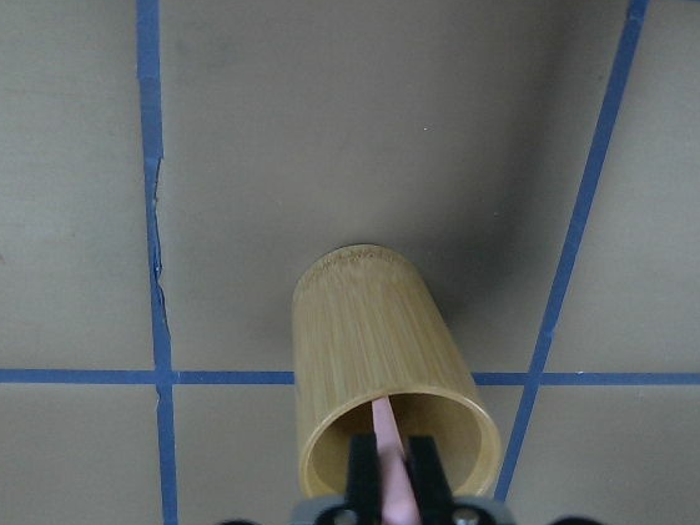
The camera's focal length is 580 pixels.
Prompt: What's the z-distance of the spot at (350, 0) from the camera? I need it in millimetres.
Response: 271 millimetres

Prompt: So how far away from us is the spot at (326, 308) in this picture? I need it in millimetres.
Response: 271 millimetres

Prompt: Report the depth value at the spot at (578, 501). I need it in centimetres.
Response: 44.0 centimetres

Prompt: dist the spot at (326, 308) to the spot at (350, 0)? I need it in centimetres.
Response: 14.5 centimetres

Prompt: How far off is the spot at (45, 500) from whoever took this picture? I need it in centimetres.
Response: 38.4 centimetres

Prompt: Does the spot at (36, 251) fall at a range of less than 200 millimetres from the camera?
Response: No

